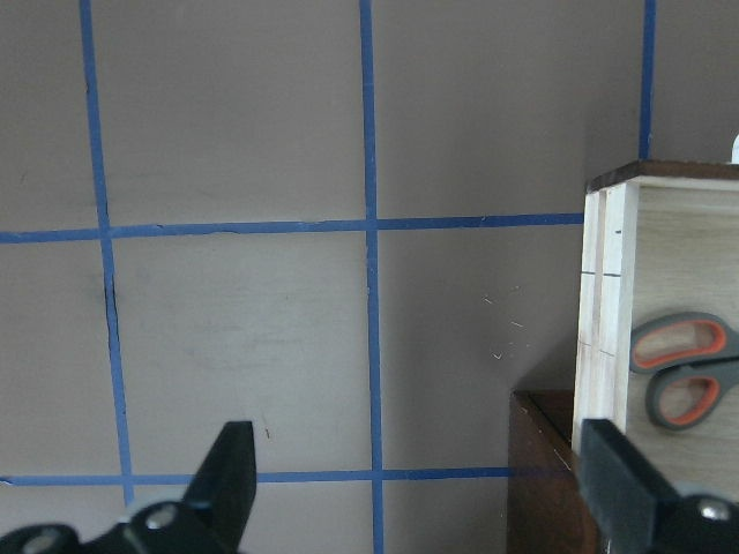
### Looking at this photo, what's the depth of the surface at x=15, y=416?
0.495 metres

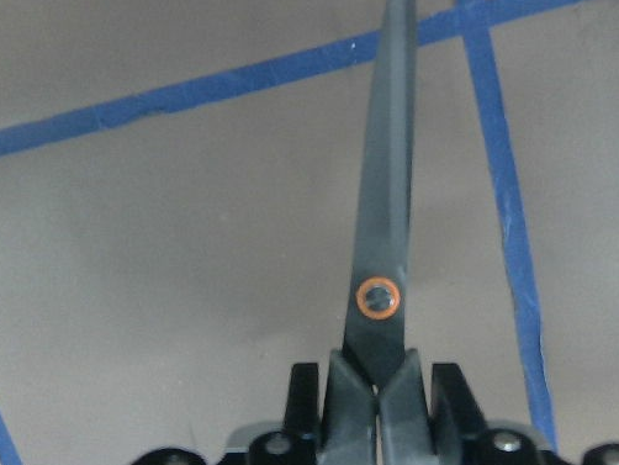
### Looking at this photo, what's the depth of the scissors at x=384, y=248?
0.146 metres

